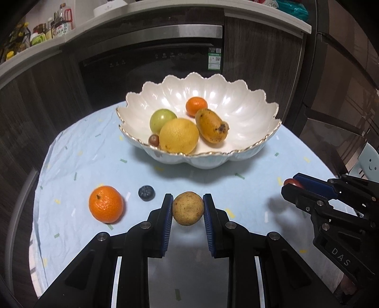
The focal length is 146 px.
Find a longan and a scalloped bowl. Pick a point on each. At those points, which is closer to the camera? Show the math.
Longan: pixel (187, 209), depth ≈ 10.2 cm
Scalloped bowl: pixel (247, 151), depth ≈ 15.5 cm
Comparison: 10.2 < 15.5
Answer: longan
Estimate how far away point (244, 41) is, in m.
0.340
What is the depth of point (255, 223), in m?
0.153
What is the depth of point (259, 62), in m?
0.390
